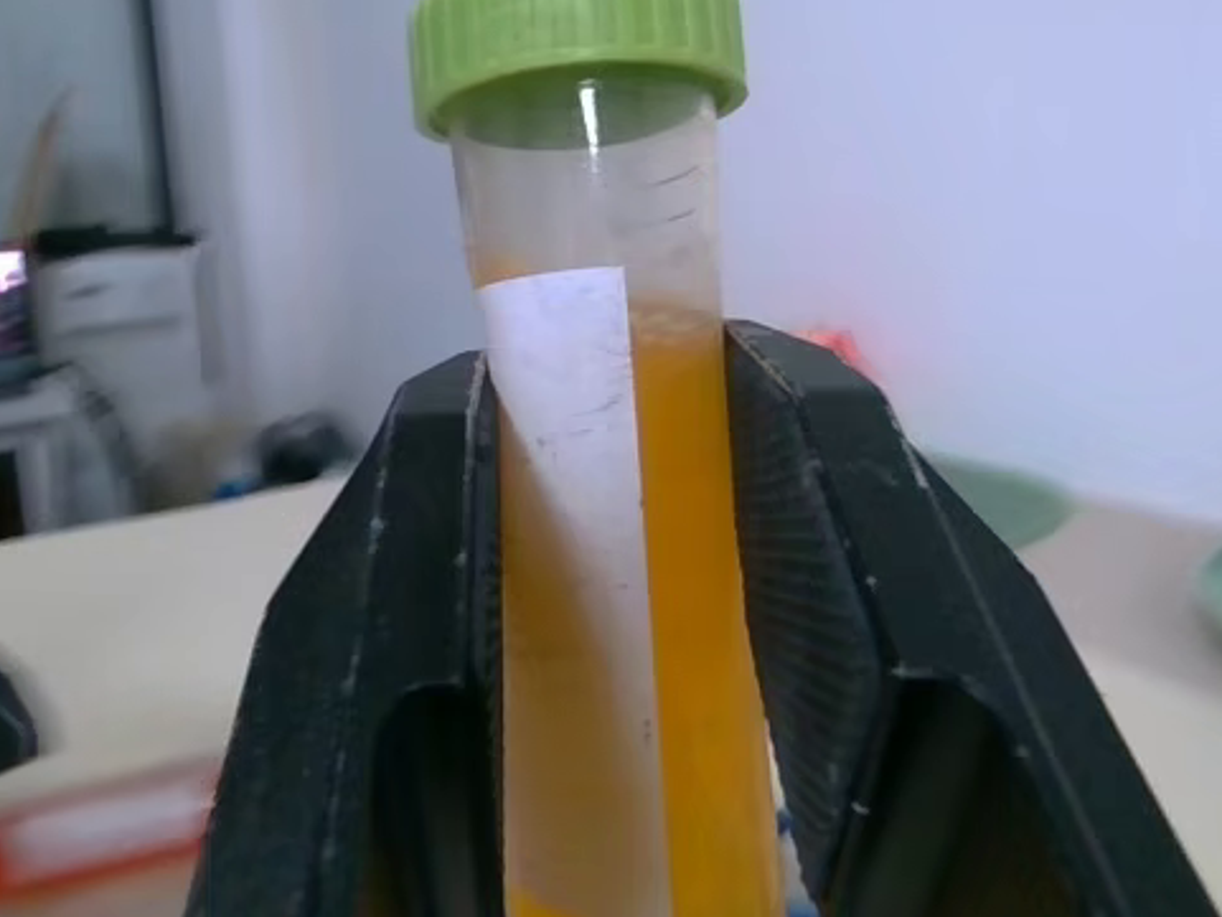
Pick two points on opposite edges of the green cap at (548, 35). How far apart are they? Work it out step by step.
Real span ≈ 3.0 cm
Opposite edges: (409, 47), (738, 20)
Span in pixels = √((738 − 409)² + (47 − 20)²) = 330 px
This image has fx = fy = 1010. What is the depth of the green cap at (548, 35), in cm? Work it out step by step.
Distance from the camera = focal length × real span / span in pixels = 1010 × 3.0 / 330 = 9.2 cm
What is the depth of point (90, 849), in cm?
30.4
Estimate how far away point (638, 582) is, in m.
0.087
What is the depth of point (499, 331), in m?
0.091
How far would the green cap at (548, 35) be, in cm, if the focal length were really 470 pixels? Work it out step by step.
Distance from the camera = focal length × real span / span in pixels = 470 × 3.0 / 330 = 4.3 cm
